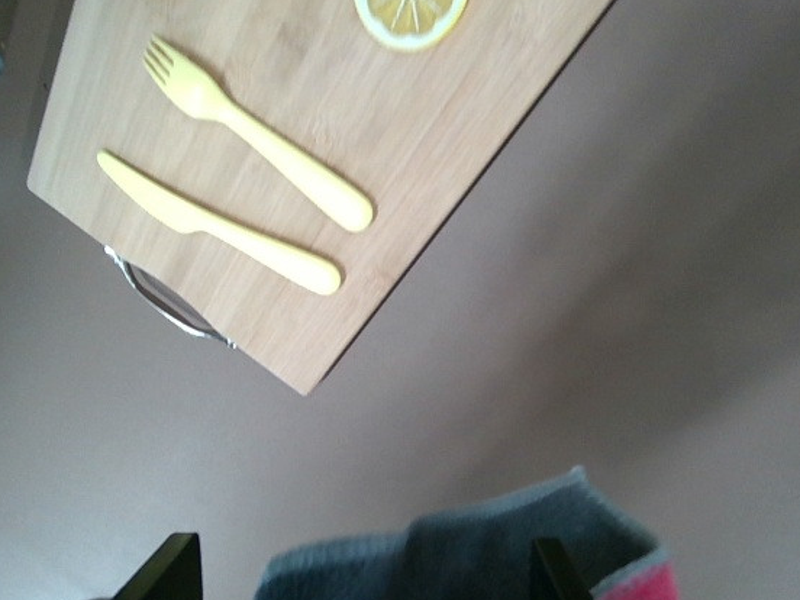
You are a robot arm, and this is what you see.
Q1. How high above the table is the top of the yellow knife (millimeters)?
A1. 17 mm

